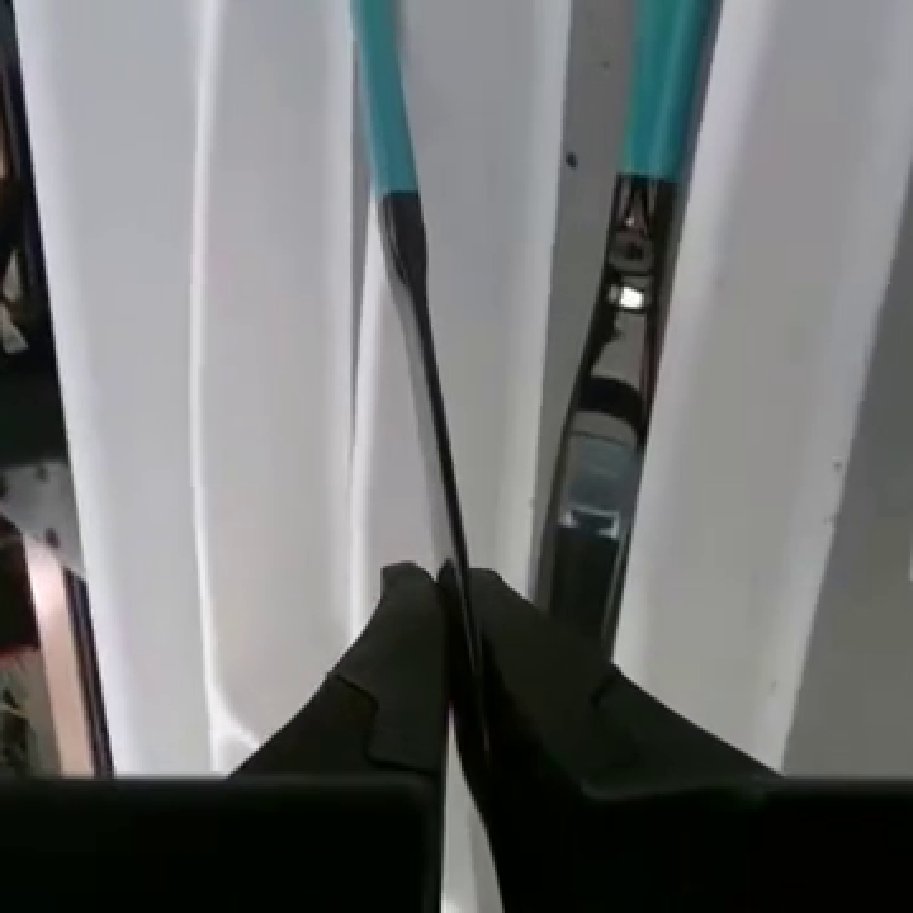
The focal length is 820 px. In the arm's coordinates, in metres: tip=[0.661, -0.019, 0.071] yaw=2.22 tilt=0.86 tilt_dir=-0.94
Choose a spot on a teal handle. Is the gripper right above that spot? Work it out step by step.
Teal handle: at (665, 135)
Where the gripper would land: (669, 510)
Offset right in the image: about -0.009 m
Offset up in the image: about 0.061 m
Image right, in the arm's axes = (cos(yaw), sin(yaw)) = (cos(2.22), sin(2.22)) = (-0.605, 0.797)
Image up, in the arm's axes = (-sin(yaw), cos(yaw)) = (-0.797, -0.605)
Move = offset right * image right + offset up * image up = -0.009 * (-0.605, 0.797) + 0.061 * (-0.797, -0.605) = (-0.043, -0.044) m
New position = tip + move = (0.661, -0.019) + (-0.043, -0.044) = (0.618, -0.063) m
Distance to move = sqrt((-0.043)^2 + (-0.044)^2) = 0.062 m
Lined up (within 0.02 m)? 0.062 >= 0.02, so no
